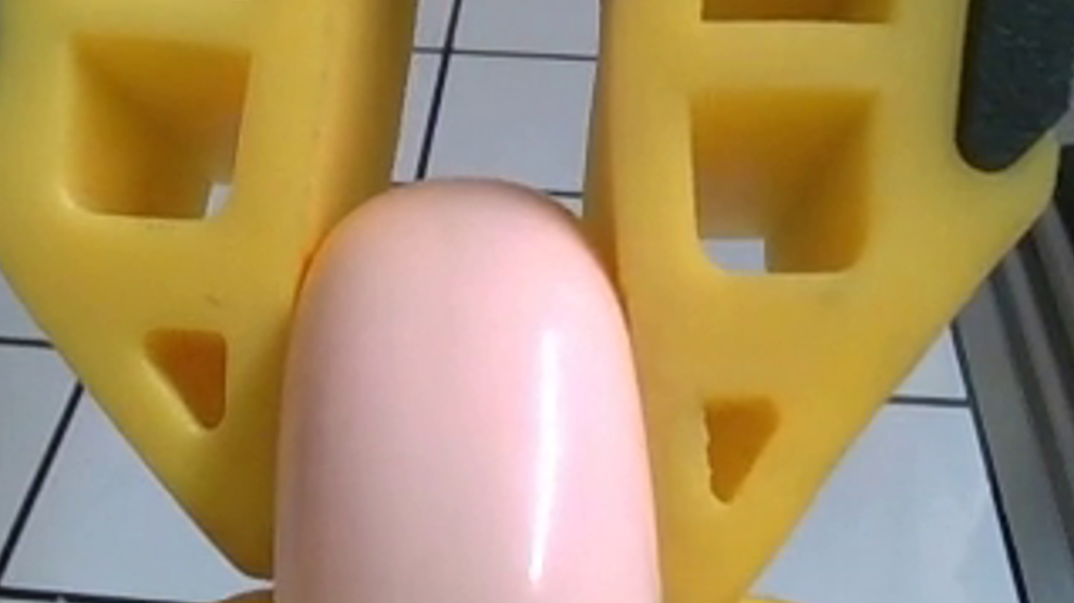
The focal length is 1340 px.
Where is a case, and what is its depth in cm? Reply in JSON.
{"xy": [466, 506], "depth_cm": 6.5}
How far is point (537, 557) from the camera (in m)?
0.064
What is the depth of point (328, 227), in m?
0.083
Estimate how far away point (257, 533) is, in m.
0.079
